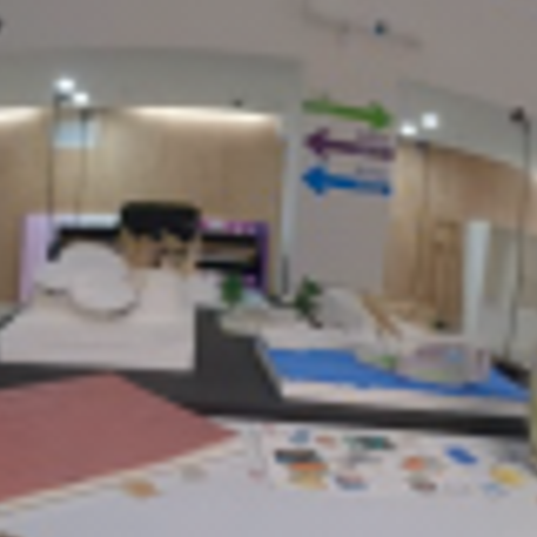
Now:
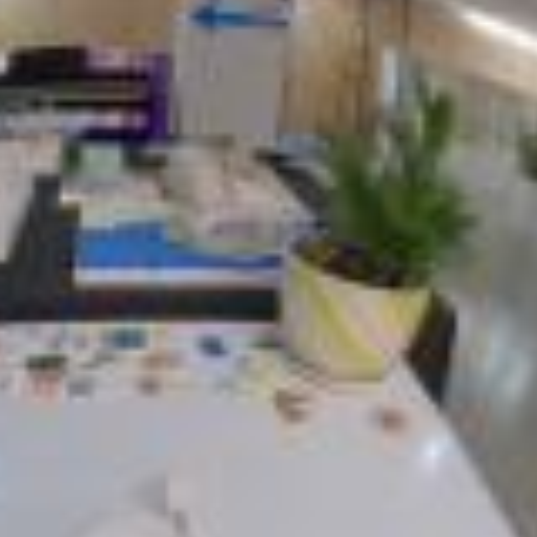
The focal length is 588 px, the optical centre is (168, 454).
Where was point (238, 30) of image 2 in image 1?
[346, 194]
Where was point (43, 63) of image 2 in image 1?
[153, 220]
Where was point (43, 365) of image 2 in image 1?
[295, 459]
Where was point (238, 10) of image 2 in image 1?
[346, 173]
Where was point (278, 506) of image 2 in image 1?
out of view
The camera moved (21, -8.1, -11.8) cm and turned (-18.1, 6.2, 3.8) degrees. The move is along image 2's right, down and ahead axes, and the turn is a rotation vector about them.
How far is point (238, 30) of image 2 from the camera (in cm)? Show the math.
In image 1: (346, 194)
Lens distortion: too large to triangulate
Estimated depth ≈ 282.9 cm
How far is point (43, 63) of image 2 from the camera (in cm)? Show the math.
In image 1: (153, 220)
Lens distortion: too large to triangulate
Estimated depth ≈ 315.4 cm
